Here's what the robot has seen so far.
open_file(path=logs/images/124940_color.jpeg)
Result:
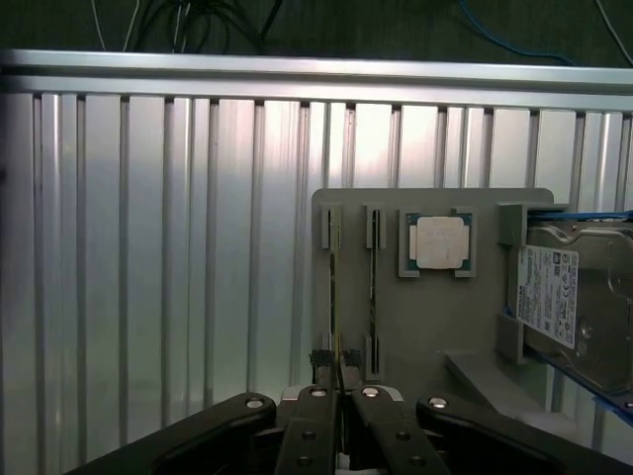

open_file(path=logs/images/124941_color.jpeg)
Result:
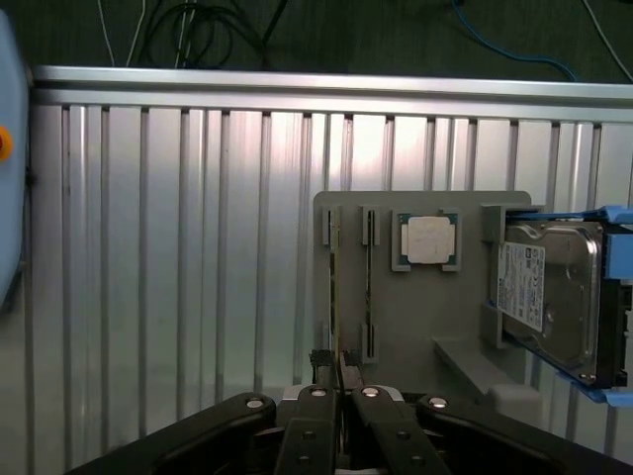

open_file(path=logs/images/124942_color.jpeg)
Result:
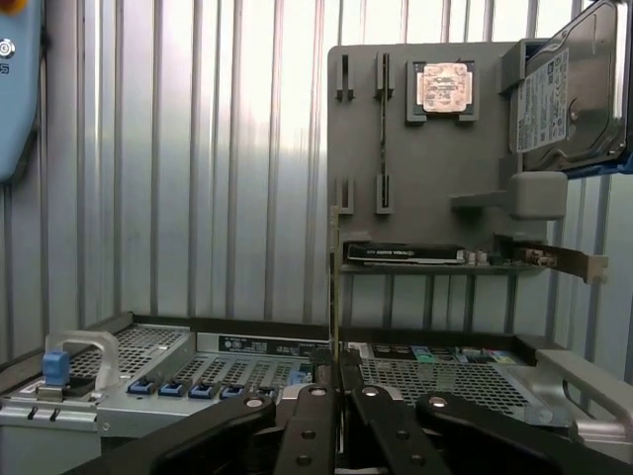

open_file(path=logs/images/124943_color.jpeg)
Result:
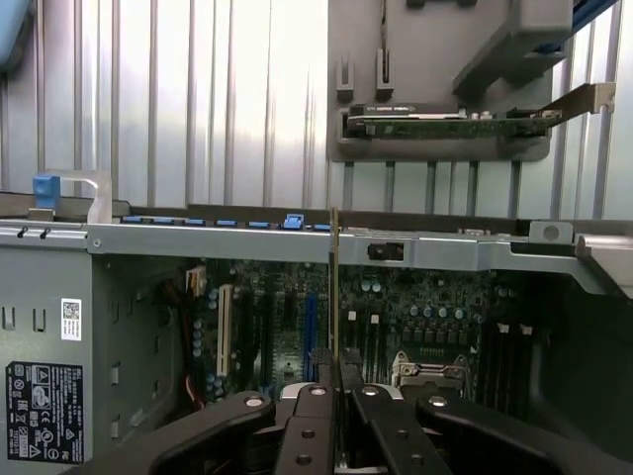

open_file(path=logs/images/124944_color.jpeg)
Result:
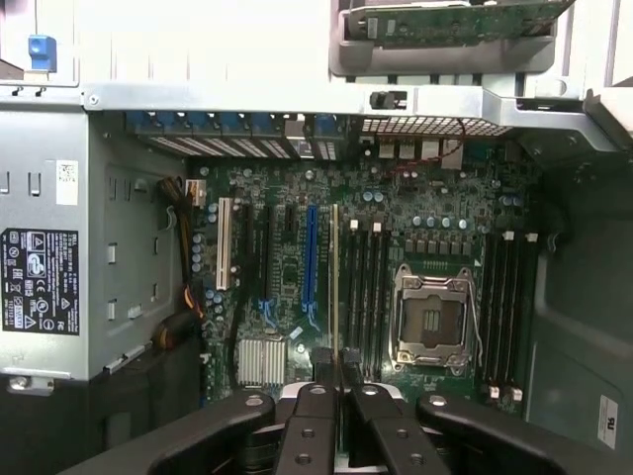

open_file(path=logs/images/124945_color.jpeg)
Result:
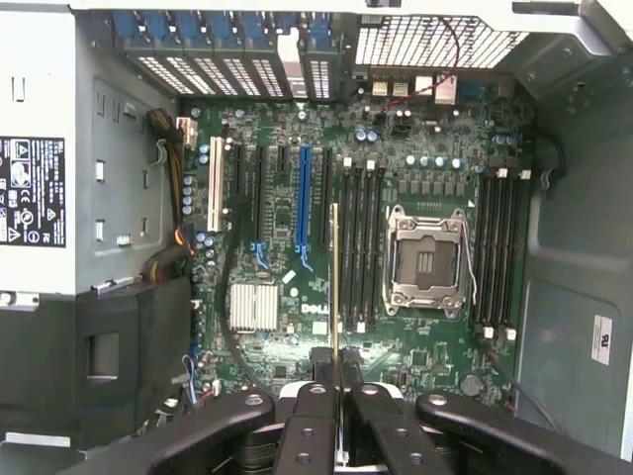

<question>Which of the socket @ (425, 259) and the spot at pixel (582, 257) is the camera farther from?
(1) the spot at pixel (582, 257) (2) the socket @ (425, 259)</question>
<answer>2</answer>
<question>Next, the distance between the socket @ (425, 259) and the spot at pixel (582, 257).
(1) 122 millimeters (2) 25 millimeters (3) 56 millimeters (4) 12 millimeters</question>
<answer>1</answer>
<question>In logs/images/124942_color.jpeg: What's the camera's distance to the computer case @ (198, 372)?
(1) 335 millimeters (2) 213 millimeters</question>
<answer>1</answer>
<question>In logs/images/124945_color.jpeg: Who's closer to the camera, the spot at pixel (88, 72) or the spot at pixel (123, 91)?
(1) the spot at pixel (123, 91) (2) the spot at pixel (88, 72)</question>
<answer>2</answer>
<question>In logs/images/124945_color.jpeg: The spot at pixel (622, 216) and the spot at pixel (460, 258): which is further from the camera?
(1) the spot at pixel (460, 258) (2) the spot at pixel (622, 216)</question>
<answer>1</answer>
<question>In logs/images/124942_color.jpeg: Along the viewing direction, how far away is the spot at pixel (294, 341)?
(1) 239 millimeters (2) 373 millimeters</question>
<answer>2</answer>
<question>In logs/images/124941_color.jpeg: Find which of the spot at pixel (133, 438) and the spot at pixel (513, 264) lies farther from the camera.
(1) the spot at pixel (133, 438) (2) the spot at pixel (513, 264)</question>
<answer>1</answer>
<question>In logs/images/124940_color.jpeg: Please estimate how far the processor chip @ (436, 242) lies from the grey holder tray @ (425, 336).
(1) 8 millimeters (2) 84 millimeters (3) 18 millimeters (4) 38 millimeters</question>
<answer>2</answer>
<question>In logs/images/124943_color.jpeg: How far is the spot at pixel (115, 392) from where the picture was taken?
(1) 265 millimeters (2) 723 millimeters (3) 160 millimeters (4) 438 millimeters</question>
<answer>1</answer>
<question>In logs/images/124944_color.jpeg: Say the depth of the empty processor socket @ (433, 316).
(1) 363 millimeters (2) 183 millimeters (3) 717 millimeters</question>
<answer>1</answer>
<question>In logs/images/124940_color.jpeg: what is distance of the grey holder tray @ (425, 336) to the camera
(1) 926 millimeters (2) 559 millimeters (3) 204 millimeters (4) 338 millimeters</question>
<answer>4</answer>
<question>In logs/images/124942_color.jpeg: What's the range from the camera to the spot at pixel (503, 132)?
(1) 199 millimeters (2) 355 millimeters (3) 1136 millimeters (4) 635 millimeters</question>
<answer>2</answer>
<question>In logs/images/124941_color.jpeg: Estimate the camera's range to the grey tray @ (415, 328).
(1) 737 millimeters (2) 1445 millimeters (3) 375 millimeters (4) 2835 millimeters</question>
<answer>3</answer>
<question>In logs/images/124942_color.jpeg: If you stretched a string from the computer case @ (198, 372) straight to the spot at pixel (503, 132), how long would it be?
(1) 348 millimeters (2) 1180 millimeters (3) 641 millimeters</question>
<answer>1</answer>
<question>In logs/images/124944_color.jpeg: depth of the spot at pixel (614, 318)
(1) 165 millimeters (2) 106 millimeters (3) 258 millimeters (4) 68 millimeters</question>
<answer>3</answer>
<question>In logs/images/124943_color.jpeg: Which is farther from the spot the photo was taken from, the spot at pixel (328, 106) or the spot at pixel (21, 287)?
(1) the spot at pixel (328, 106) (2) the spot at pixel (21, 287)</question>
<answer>1</answer>
